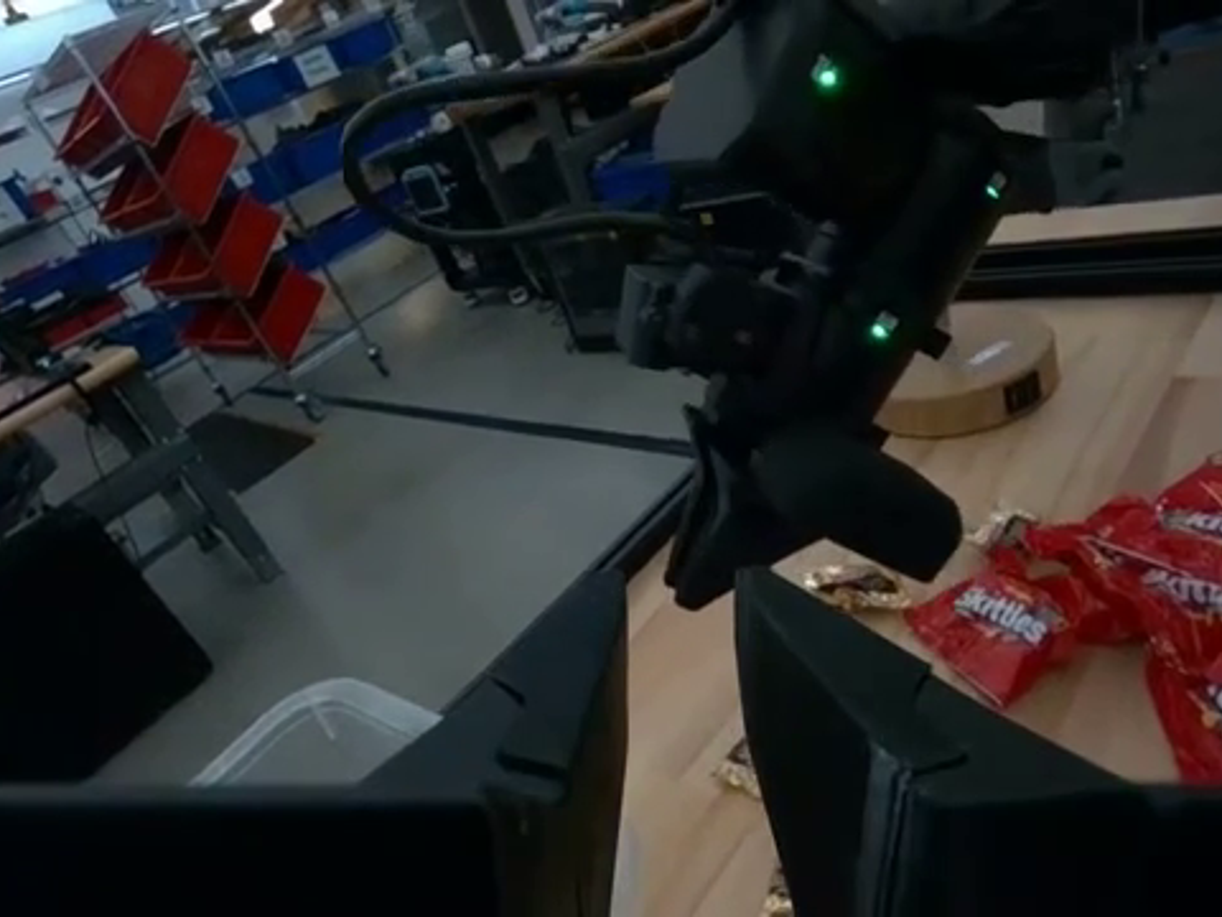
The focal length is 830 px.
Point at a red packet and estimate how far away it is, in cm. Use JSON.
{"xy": [999, 627], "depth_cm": 39.8}
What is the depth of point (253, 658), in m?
2.350
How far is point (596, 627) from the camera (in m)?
0.086
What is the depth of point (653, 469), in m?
2.392
